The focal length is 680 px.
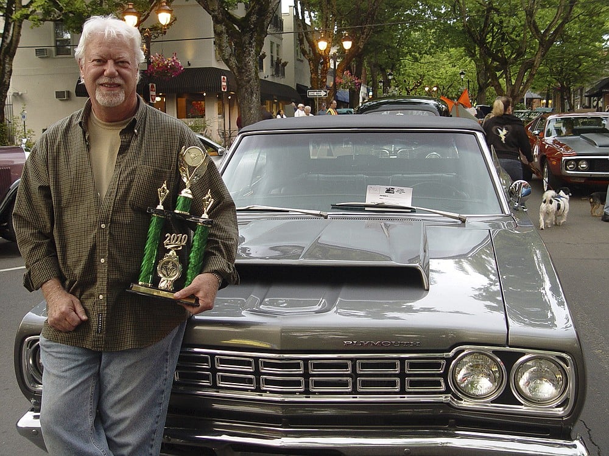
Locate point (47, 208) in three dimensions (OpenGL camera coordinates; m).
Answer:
(-0.86, 0.07, -2.28)

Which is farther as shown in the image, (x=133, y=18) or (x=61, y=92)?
(x=61, y=92)

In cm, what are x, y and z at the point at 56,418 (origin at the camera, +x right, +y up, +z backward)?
(-78, -60, -214)

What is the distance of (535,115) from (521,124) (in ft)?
116

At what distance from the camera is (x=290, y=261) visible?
8.76ft

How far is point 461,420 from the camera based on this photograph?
229cm

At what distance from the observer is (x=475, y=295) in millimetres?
2518

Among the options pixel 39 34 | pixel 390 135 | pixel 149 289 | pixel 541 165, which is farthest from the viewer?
pixel 39 34

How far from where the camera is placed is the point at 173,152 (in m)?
2.30

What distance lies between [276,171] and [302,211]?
0.47 m

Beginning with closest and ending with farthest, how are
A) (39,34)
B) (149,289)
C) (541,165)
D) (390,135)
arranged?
1. (149,289)
2. (390,135)
3. (541,165)
4. (39,34)

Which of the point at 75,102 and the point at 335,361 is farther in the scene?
the point at 75,102

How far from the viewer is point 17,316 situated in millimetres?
6129

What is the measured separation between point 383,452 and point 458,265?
94cm

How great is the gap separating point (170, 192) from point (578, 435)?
1630 millimetres

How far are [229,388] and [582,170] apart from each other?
12278 millimetres

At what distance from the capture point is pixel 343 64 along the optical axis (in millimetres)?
29359

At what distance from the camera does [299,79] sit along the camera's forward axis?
1882 inches

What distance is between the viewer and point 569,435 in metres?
2.27

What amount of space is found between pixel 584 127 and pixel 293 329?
14.5 meters

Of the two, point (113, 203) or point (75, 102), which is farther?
point (75, 102)

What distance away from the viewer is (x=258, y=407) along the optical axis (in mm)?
2346

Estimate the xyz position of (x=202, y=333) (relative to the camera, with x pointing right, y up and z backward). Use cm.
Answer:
(-36, -37, -238)
